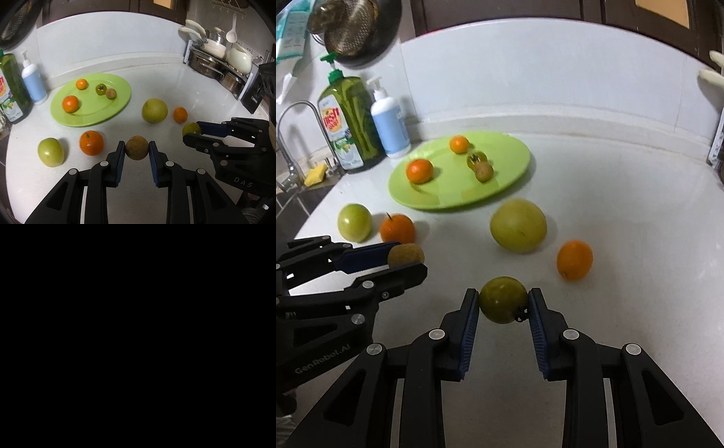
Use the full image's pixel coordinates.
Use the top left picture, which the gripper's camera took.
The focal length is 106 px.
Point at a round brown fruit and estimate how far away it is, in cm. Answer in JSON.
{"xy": [136, 149], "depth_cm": 10.6}
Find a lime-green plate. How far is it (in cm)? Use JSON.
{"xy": [117, 107], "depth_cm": 21.8}
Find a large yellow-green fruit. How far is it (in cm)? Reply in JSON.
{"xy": [154, 110], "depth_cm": 18.6}
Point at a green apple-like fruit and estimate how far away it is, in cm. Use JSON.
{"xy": [51, 152], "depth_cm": 11.2}
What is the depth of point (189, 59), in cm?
51.8
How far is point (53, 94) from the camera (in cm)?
27.2
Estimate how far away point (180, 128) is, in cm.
21.1
